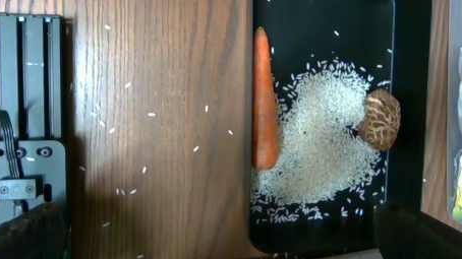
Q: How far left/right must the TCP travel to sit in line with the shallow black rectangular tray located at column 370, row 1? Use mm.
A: 159 millimeters right
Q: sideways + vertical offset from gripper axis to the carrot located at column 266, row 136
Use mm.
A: 43 millimeters right / 93 millimeters down
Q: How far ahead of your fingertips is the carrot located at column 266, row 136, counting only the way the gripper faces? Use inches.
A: 7.6 inches
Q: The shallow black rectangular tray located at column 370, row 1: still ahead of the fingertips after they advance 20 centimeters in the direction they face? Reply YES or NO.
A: YES
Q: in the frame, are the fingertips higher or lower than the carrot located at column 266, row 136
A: lower
